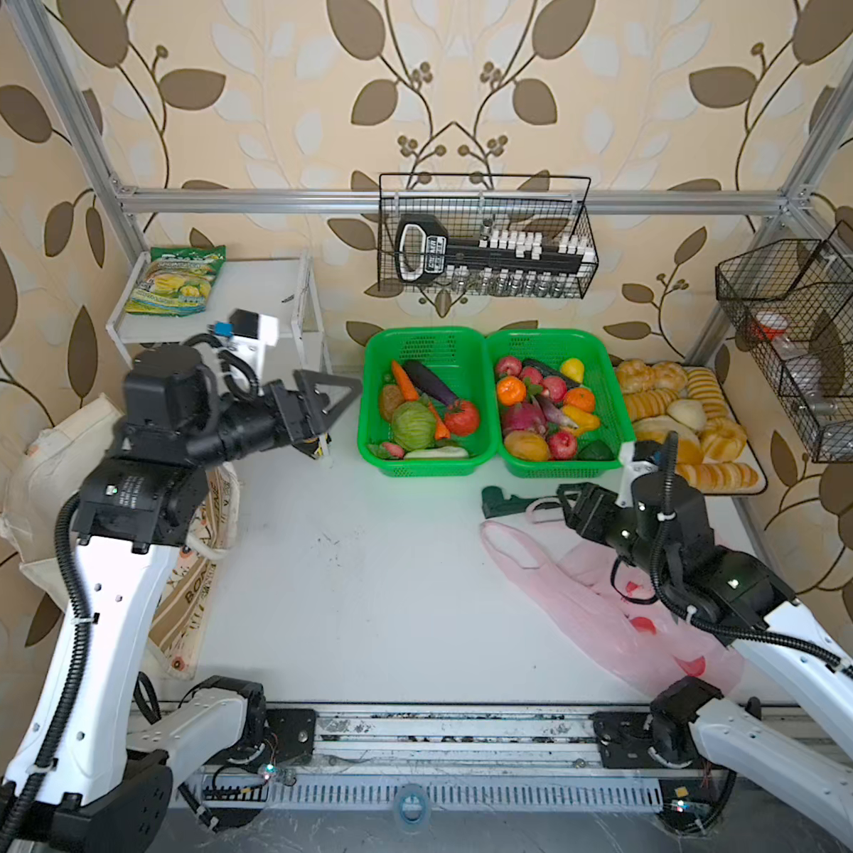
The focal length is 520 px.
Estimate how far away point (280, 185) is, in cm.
91.9
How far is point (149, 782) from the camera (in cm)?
41.8
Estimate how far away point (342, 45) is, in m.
0.770
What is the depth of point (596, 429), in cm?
106.8
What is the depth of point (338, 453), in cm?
105.2
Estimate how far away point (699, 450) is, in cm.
104.6
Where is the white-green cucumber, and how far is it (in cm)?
(445, 453), 103.7 cm
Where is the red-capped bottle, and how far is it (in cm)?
(768, 326), 82.3 cm
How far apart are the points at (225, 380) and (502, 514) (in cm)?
62.3
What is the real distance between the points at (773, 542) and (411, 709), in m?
0.750
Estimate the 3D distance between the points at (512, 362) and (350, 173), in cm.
51.7
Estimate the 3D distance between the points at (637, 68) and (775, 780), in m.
0.942
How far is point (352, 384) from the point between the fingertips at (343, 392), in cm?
4.5
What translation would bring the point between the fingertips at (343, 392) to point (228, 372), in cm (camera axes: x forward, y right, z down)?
-7.2, -10.7, -1.5
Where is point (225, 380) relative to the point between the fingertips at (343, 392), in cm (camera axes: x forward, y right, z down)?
-7.3, -10.9, -0.7
